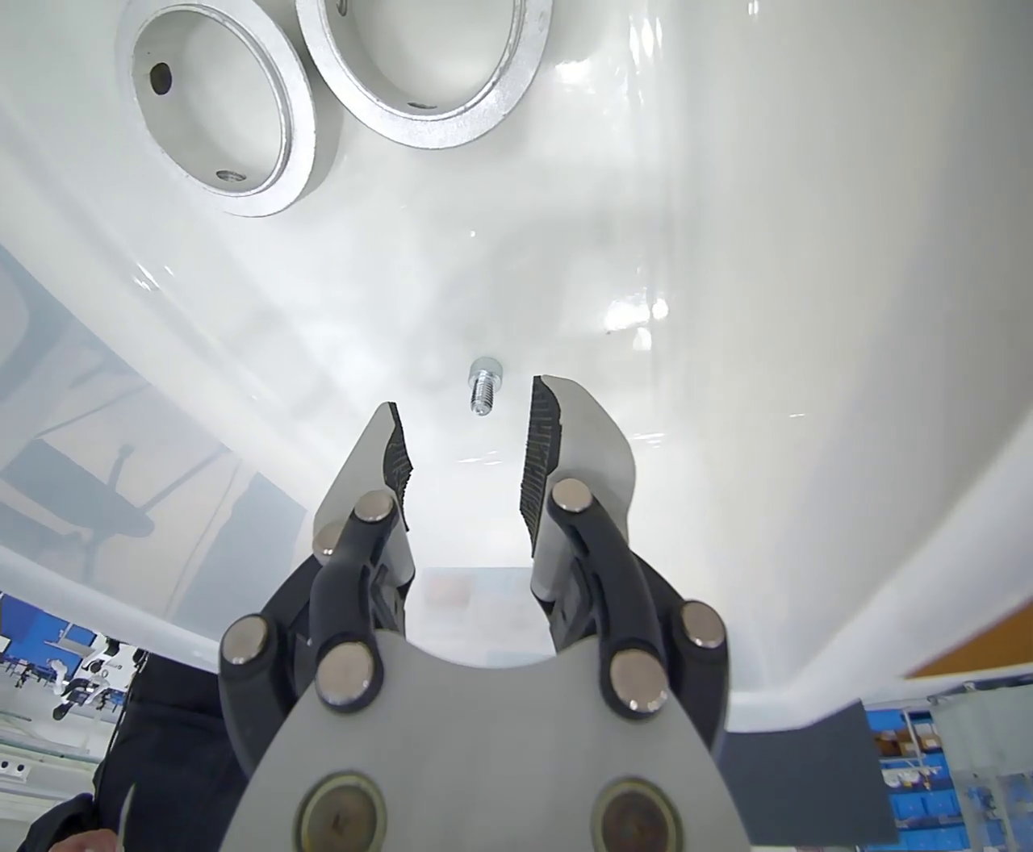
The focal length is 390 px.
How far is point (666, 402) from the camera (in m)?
0.151
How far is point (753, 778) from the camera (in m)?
0.605
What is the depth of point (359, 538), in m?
0.080
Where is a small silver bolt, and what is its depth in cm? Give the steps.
Location: (486, 371)
Edges: (481, 416), (487, 357)
Span in the image = √((487 − 481)² + (416 − 357)²) = 59 px
True span ≈ 2.3 cm
Depth = focal length × true span ÷ span in the image = 390 × 2.3 ÷ 59 = 15.2 cm
